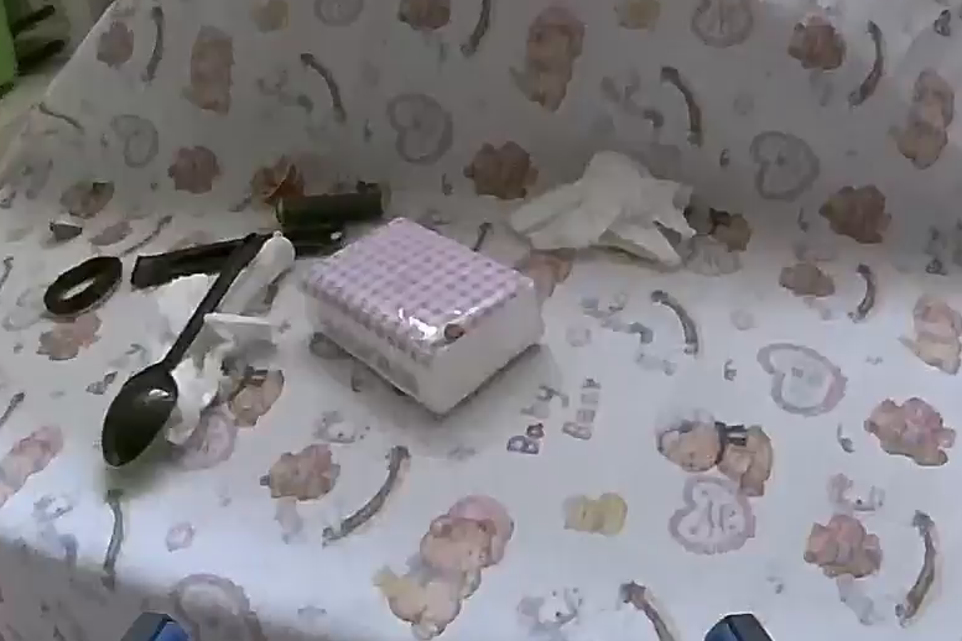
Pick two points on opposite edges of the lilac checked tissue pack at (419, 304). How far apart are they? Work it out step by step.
Physical size ≈ 5.4 cm
Opposite edges: (374, 367), (462, 245)
Size in the image = √((462 − 374)² + (367 − 245)²) = 150 px
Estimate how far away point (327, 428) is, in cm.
25.2
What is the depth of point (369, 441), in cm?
24.6
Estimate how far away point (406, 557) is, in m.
0.21
